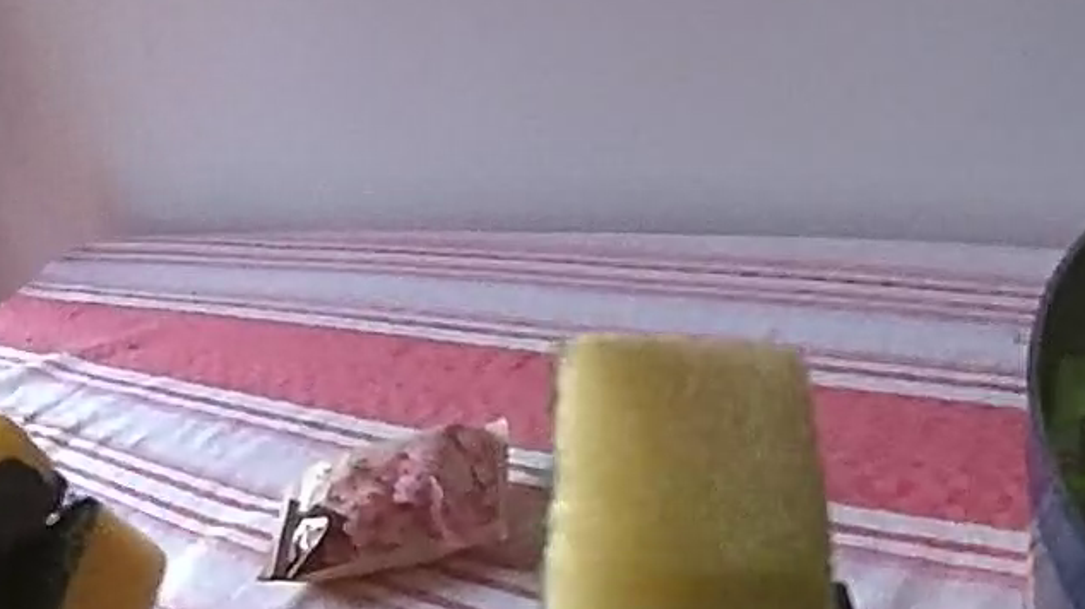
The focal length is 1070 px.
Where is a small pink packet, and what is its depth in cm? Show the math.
Location: (403, 502)
Edge pixels: (385, 446), (406, 571)
Span in the image = √((406 - 385)² + (571 - 446)²) = 127 px
Actual span ≈ 3.1 cm
Distance from the camera = focal length × actual span / span in the image = 1070 × 3.1 / 127 = 26.1 cm
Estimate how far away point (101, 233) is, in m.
0.562
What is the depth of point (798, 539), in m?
0.085
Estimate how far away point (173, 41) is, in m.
0.456
